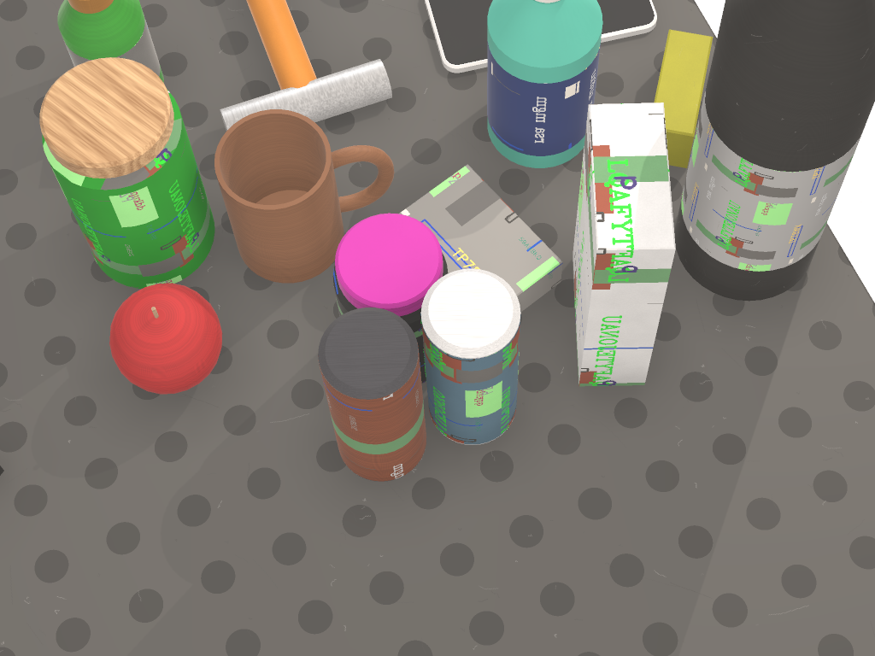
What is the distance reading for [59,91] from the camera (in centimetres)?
89.0

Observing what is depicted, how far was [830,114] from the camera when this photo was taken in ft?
2.621

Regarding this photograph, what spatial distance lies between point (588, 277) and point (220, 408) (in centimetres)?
24.7

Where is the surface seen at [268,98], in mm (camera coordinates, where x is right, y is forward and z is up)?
(-109, 1031, 149)

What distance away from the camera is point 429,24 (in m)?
1.084

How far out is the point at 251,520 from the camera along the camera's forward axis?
93.5cm

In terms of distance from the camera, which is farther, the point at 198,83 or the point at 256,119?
the point at 198,83

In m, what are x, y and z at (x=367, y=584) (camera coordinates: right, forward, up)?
(-0.041, 0.916, -0.148)

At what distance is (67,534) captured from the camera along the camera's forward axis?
0.934 meters

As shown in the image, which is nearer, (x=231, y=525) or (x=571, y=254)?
(x=231, y=525)

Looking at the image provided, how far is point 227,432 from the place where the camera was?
959 mm

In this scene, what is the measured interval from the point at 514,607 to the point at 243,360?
8.92 inches

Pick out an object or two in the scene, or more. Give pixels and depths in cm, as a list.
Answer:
- box [621, 242]: 80.8 cm

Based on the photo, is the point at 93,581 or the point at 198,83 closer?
the point at 93,581

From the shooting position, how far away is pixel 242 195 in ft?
3.276

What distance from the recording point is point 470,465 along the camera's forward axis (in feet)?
3.104

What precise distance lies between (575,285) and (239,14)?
313mm

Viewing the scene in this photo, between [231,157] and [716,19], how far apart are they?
102.3cm
